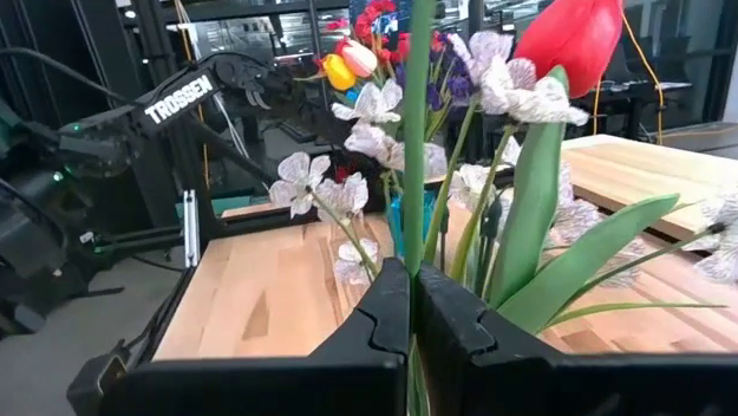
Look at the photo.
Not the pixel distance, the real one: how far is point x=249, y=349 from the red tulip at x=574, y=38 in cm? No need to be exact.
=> 44 cm
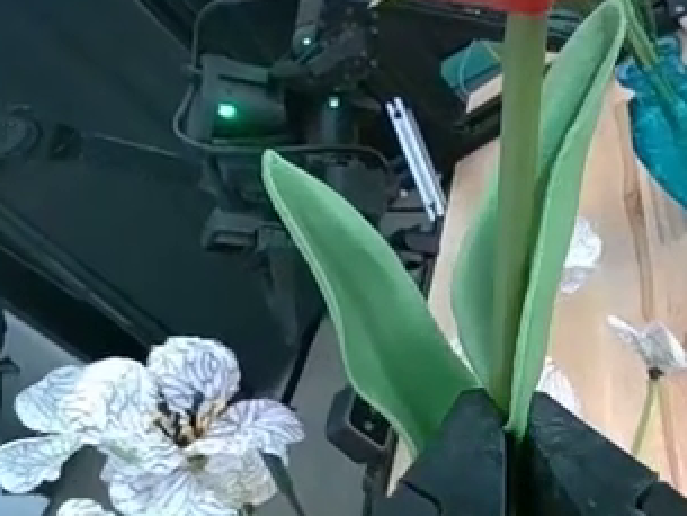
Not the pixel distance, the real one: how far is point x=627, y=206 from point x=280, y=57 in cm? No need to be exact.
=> 31 cm
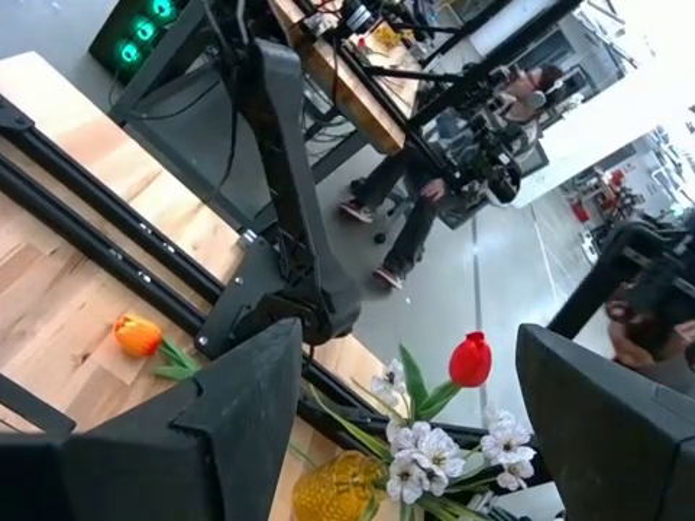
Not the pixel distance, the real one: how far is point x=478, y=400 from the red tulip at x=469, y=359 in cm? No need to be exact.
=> 269 cm
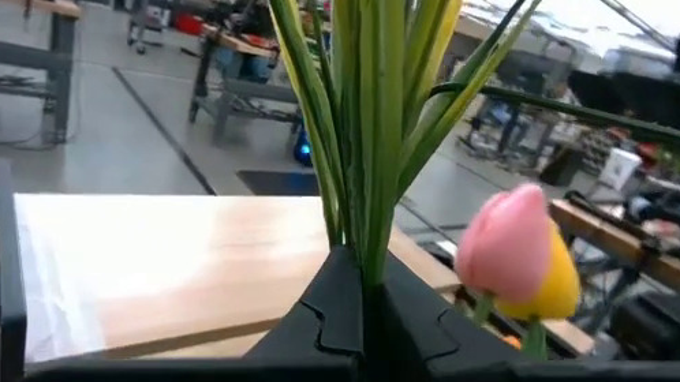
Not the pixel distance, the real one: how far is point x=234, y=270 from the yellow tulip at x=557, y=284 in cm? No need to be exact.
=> 26 cm
